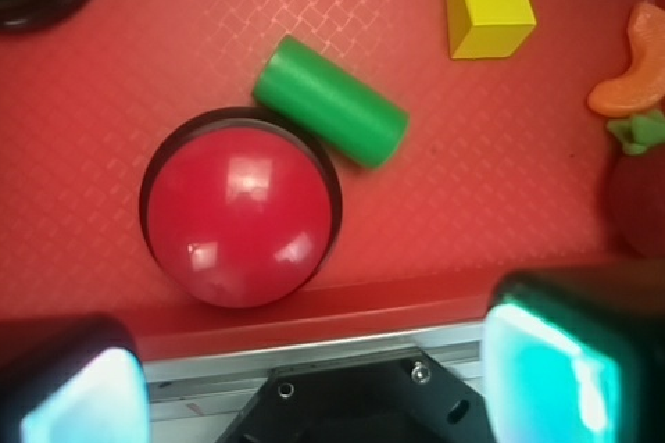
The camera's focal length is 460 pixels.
**Question:** distance camera the yellow block
(in cm) No need to be exact. Leave out the unit.
**Answer:** 19

**Question:** Grasp planning: width of the green cylinder near <301, 85>, in cm? No need to be exact. Leave out the unit.
**Answer:** 3

**Question:** Say the depth of the red button near <242, 206>. (in cm) No need to be exact. Leave out the unit.
**Answer:** 17

**Question:** From where this photo was taken, how far away is the green cylinder near <301, 85>, in cm? No need to be exact. Leave out the unit.
**Answer:** 17

**Question:** wondering how long the green cylinder near <301, 85> is
(in cm) No need to be exact. Leave out the unit.
**Answer:** 6

